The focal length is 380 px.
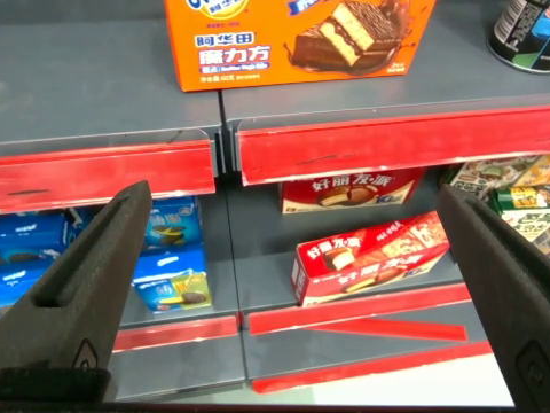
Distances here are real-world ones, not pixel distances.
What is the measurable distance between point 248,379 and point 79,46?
0.807 meters

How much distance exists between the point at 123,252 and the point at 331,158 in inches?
8.82

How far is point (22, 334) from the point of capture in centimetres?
6.8

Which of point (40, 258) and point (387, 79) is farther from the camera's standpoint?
point (40, 258)

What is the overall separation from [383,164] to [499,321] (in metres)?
0.226

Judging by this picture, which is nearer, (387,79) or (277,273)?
(387,79)

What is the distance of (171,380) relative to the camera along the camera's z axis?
2.878ft

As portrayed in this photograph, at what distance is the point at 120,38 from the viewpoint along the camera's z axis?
32.2cm

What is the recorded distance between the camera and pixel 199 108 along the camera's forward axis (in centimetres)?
28.6

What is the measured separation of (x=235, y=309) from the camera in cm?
61.0

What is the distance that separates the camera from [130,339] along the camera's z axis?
1.931 feet

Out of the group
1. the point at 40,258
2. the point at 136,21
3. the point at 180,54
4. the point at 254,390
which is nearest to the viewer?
the point at 180,54

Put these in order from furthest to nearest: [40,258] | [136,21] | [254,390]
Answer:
[254,390] > [40,258] > [136,21]

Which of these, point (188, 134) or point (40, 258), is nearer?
point (188, 134)

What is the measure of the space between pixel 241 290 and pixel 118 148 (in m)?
0.407

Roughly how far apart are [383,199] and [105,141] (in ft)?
1.844

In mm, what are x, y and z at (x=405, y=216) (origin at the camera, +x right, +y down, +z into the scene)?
(249, 18, 722)

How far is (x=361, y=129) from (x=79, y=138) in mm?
208

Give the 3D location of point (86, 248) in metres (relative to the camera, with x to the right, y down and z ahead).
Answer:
(-0.046, 0.010, 0.090)

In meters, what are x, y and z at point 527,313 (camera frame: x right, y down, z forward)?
(0.054, 0.023, 0.080)

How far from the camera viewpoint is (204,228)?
0.685m

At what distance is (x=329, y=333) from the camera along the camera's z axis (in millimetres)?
945

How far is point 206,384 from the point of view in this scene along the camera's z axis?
2.894 feet
